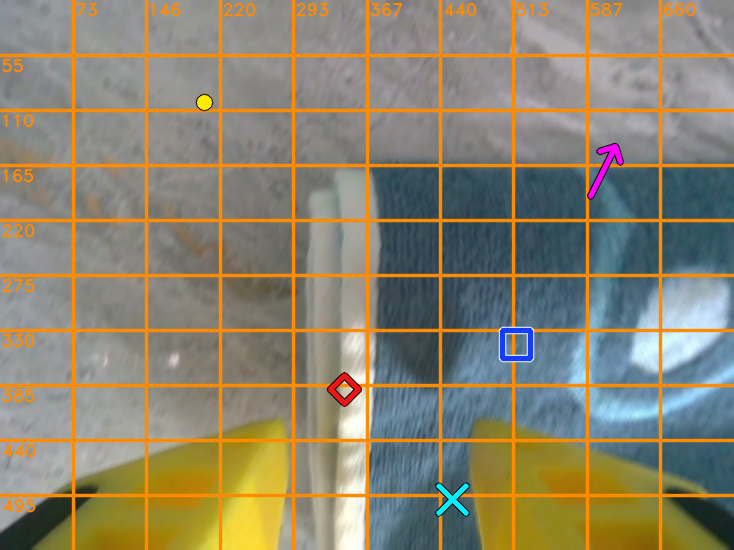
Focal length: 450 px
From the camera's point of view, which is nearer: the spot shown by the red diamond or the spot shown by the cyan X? spot shown by the red diamond
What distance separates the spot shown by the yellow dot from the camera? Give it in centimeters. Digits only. 8.9
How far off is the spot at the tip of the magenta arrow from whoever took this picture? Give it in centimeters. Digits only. 11.0
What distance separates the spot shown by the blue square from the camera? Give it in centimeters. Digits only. 9.4
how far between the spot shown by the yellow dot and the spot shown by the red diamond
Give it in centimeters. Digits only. 6.4
